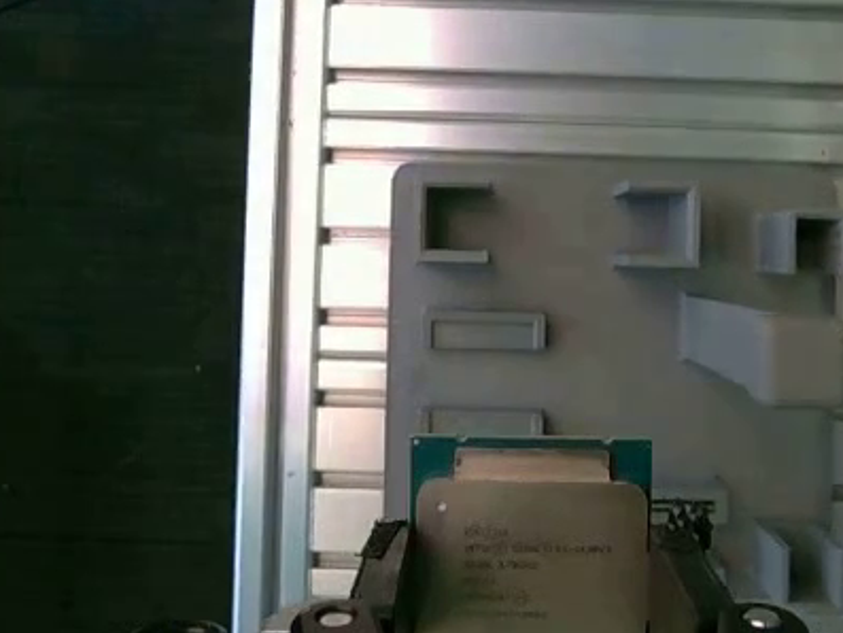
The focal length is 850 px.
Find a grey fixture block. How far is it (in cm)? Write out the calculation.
Location: (786, 360)
Opposite edges: (754, 399), (769, 313)
Span in pixels = √((769 - 754)² + (399 - 313)²) = 87 px
Actual span ≈ 2.9 cm
Distance = focal length · actual span / span in pixels = 850 · 2.9 / 87 = 28.3 cm
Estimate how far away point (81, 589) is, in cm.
124.4
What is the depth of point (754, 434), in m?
0.410
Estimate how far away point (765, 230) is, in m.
0.395
